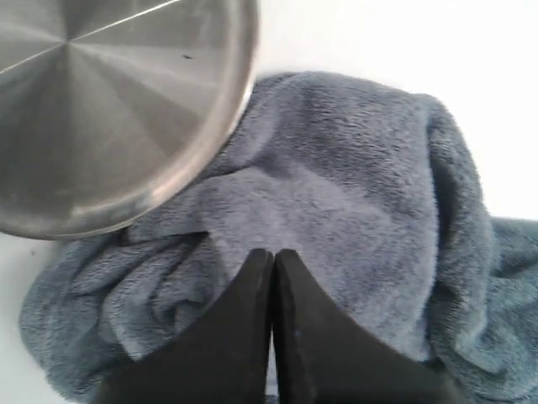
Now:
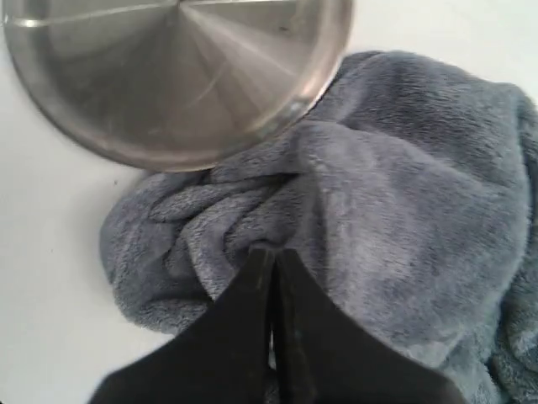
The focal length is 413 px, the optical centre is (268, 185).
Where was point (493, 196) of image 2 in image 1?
[399, 232]
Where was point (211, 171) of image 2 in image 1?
[127, 230]
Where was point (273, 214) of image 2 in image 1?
[191, 277]
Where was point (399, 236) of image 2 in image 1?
hidden
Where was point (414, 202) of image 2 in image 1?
[325, 253]
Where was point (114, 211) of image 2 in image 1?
[32, 297]
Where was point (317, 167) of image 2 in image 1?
[219, 242]
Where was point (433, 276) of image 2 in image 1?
hidden
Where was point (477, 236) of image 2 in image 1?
[389, 276]
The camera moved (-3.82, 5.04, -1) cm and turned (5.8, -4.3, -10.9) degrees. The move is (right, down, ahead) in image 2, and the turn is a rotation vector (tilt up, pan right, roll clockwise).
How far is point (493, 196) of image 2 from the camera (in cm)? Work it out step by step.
Match in image 1: (399, 232)
Lens distortion: small
With the camera's turn undone = (399, 232) rotated by (-5.8, 4.3, 10.9) degrees = (421, 305)
Parallax in y = 305 - 196 = 109 px
Pixels from centre = 305 - 185 = 120 px
Depth = (focal length * move down - pixels from centre * move ahead) / parallax = (413 * 5.04 - 120 * (-1)) / 109 = (2081.52 - (-120)) / 109 = 2201.52 / 109 = 20.2 cm
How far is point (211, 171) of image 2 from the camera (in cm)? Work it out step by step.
Match in image 1: (127, 230)
Lens distortion: small
With the camera's turn undone = (127, 230) rotated by (-5.8, 4.3, 10.9) degrees = (149, 247)
Parallax in y = 247 - 171 = 76 px
Pixels from centre = 247 - 185 = 62 px
Depth = (focal length * move down - pixels from centre * move ahead) / parallax = (413 * 5.04 - 62 * (-1)) / 76 = (2081.52 - (-62)) / 76 = 2143.52 / 76 = 28.2 cm
